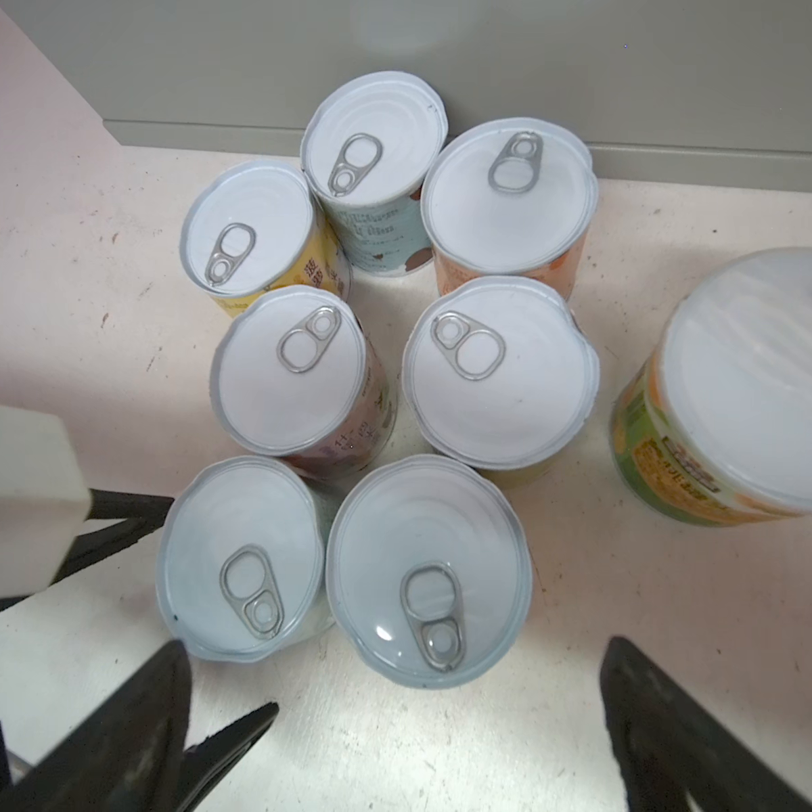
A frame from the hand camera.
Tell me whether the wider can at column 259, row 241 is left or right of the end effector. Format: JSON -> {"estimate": "left"}
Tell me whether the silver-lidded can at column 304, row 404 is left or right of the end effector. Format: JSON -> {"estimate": "left"}
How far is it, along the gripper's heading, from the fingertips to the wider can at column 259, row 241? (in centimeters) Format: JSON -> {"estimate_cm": 17.5}
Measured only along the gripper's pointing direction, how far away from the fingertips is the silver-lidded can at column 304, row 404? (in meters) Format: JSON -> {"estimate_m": 0.114}
